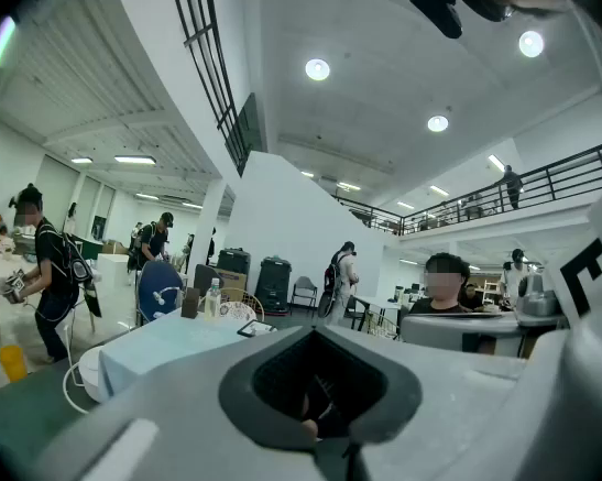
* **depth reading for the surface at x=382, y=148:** 5.04 m
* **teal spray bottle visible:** no
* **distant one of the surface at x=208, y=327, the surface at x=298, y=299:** the surface at x=298, y=299
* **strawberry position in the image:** not visible
